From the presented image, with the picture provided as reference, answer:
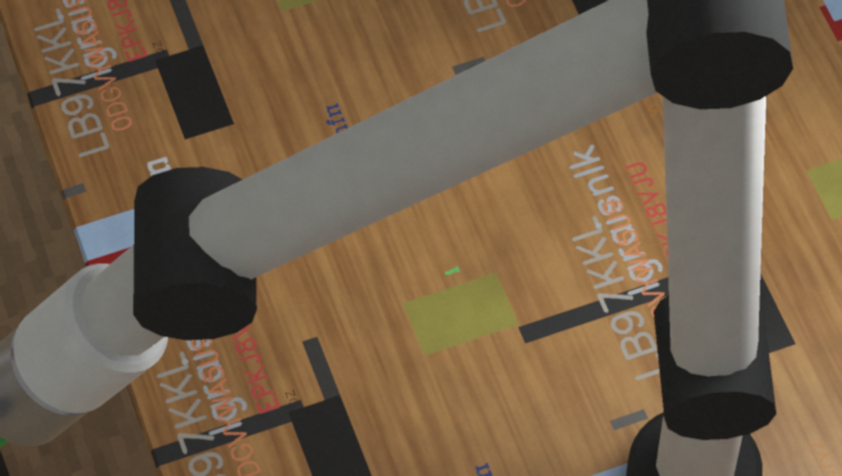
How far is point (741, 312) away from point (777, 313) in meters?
0.29

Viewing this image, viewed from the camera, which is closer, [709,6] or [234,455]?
[709,6]

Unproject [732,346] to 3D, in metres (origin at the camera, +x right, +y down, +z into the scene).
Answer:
(0.155, 0.054, 1.295)

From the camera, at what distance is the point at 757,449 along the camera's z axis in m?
1.47

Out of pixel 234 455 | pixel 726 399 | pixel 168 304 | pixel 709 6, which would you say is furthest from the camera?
pixel 234 455

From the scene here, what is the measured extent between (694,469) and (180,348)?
0.32 meters

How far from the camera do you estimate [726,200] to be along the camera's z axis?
1167 millimetres

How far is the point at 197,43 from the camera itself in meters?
1.66

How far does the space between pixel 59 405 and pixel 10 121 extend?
132.2 centimetres

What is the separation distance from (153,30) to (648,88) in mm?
639

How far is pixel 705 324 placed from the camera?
4.177ft

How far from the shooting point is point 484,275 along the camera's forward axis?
1568 mm

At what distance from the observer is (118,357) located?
1.27 metres

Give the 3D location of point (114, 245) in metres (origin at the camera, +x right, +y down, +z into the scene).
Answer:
(-0.186, 0.005, 1.583)

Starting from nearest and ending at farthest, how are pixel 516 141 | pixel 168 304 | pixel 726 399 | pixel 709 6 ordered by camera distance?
pixel 709 6
pixel 516 141
pixel 168 304
pixel 726 399

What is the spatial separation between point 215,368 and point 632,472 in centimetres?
25.8

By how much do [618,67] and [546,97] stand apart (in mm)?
37

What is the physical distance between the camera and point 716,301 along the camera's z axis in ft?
4.10

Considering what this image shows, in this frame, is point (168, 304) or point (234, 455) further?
point (234, 455)

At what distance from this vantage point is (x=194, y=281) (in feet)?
3.93

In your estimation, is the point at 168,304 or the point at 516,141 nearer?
the point at 516,141

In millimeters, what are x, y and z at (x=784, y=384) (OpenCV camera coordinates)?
(214, 86, 1529)

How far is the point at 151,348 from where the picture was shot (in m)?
1.29
